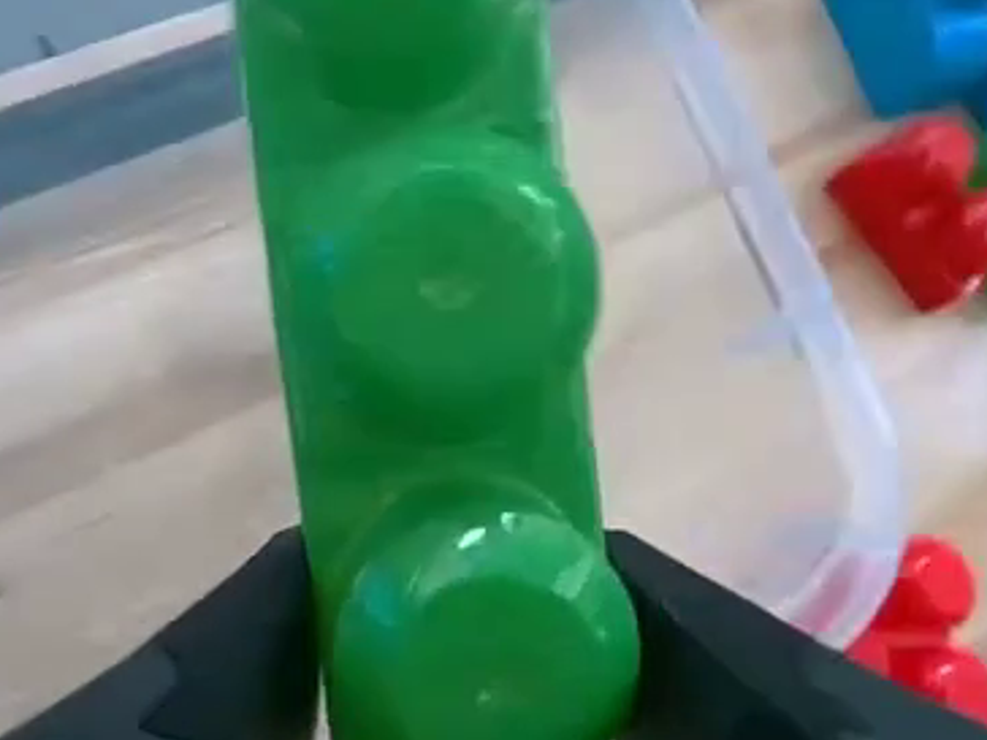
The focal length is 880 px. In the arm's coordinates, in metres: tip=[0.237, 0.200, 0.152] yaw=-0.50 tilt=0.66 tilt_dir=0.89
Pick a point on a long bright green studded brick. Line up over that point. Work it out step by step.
Long bright green studded brick: pixel (432, 280)
Where the gripper would land: (463, 575)
Error right in the picture ≈ -0.011 m
Error up in the picture ≈ 0.022 m
Picture right, in the arm's axes = (cos(yaw), sin(yaw)) = (cos(-0.50), sin(-0.50)) = (0.878, -0.479)
Picture up, in the arm's axes = (-sin(yaw), cos(yaw)) = (0.479, 0.878)
Move = error right · picture right + error up · picture up = -0.011 · (0.878, -0.479) + 0.022 · (0.479, 0.878) = (0.001, 0.025) m
Target = tip + move = (0.237, 0.200) + (0.001, 0.025) = (0.238, 0.225) m
Distance to move = √(0.001² + 0.025²) = 0.025 m
Lined up before the move (within 0.02 m)? 0.025 ≥ 0.02, so no
